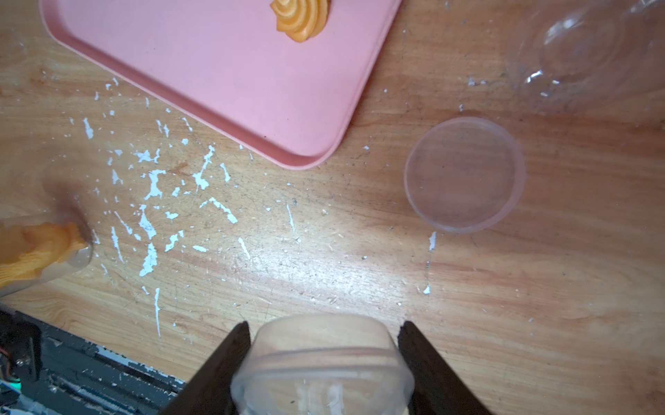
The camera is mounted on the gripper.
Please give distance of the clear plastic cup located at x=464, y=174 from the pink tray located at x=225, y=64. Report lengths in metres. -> 0.187
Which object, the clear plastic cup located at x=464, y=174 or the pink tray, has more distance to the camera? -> pink tray
